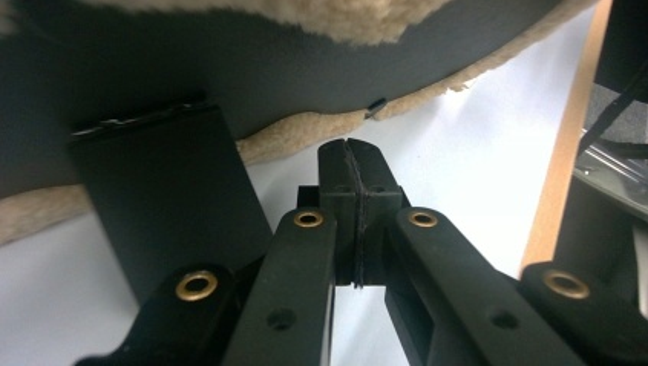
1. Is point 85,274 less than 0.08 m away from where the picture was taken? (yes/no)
No
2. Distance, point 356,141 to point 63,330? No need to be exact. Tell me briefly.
Best guess: 0.12 m.
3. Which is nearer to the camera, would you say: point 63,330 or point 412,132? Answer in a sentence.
I'd say point 63,330.
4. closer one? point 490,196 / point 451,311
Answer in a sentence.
The closer one is point 451,311.
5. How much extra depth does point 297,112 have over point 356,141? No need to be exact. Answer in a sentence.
Point 297,112 sits 0.03 m further back.
